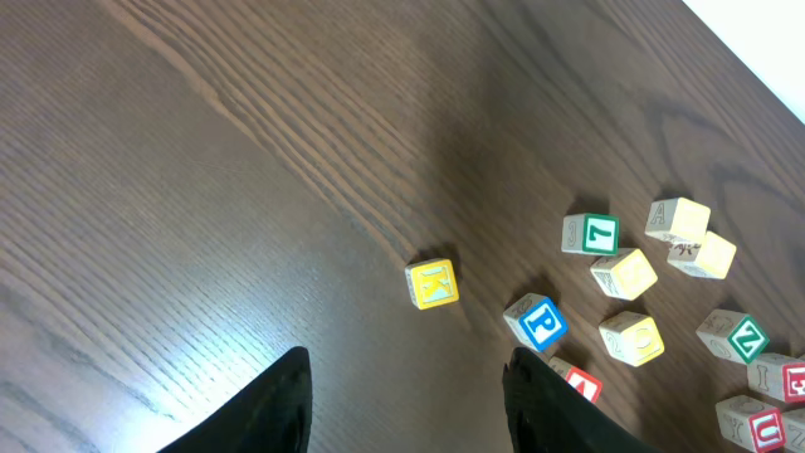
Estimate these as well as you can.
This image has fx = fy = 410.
Prompt: If we only count the gripper's forward direction, how far is the wooden block at 702,259 from the fingertips? A rough figure will do.
Response: 8in

Prompt: How far are the tips of the gripper jaws from the cube at 633,340? A rough figure will do.
Response: 11in

Prompt: find the forward offset of the yellow block at 432,276 from the fingertips along the approach axis
A rough figure will do.
Response: 7in

Prompt: Operator check: the yellow block at 432,276 left or right of TCP?
Response: right

Prompt: Based on this wrist cam shot, is the wooden block at 702,259 left of where the TCP is now? (Y/N)
Response: N

